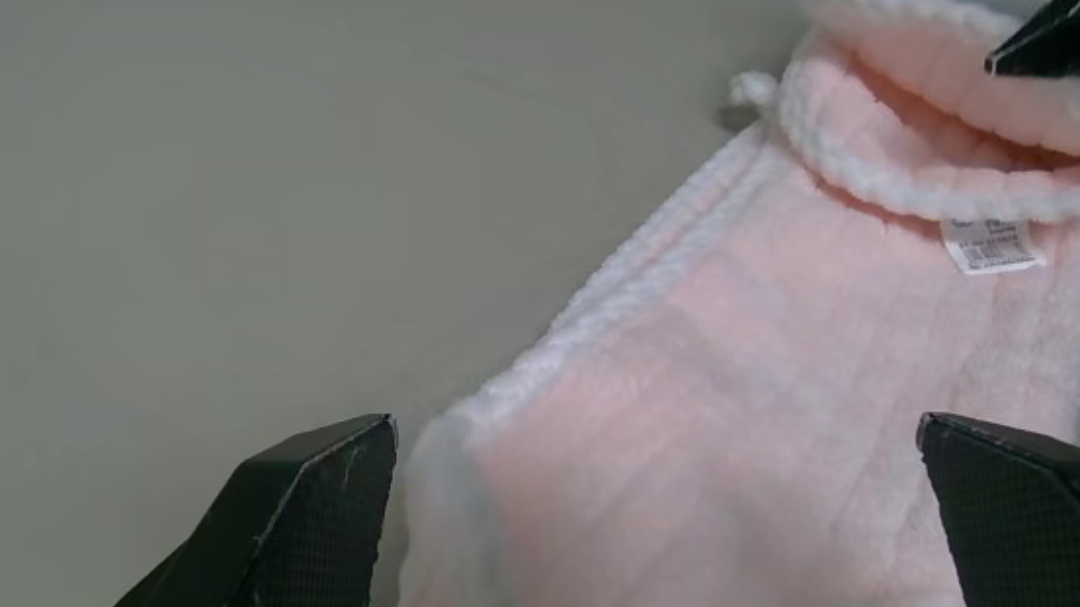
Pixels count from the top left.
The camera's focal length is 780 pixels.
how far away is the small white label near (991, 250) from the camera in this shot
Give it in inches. 8.5 in
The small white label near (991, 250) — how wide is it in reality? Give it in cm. 2.5 cm
